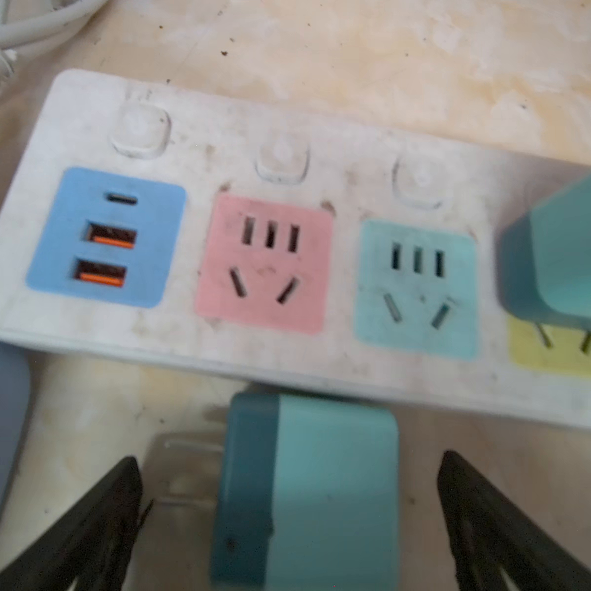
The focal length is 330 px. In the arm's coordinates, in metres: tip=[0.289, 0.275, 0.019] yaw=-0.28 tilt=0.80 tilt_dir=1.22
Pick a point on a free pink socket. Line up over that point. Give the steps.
Free pink socket: pixel (265, 263)
Spot straight below the gripper: (282, 476)
Offset right in the image ≈ -0.005 m
Offset up in the image ≈ 0.052 m
Image right, in the arm's axes = (cos(yaw), sin(yaw)) = (cos(-0.28), sin(-0.28)) = (0.961, -0.276)
Image up, in the arm's axes = (-sin(yaw), cos(yaw)) = (0.276, 0.961)
Move = offset right × image right + offset up × image up = -0.005 × (0.961, -0.276) + 0.052 × (0.276, 0.961) = (0.010, 0.051) m
Goal = tip + move = (0.289, 0.275) + (0.010, 0.051) = (0.299, 0.326) m
Distance to move = √(0.010² + 0.051²) = 0.052 m
Already lined up (within 0.02 m)? 0.052 ≥ 0.02, so no
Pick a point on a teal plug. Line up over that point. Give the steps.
Teal plug: pixel (308, 491)
Spot straight below the gripper: (282, 476)
Offset right in the image ≈ 0.005 m
Offset up in the image ≈ -0.001 m
Image right, in the arm's axes = (cos(yaw), sin(yaw)) = (cos(-0.28), sin(-0.28)) = (0.961, -0.276)
Image up, in the arm's axes = (-sin(yaw), cos(yaw)) = (0.276, 0.961)
Move = offset right × image right + offset up × image up = 0.005 × (0.961, -0.276) + (-0.001) × (0.276, 0.961) = (0.005, -0.002) m
Goal = tip + move = (0.289, 0.275) + (0.005, -0.002) = (0.294, 0.273) m
Distance to move = √(0.005² + (-0.002)²) = 0.005 m
Already lined up (within 0.02 m)? 0.005 < 0.02, so yes
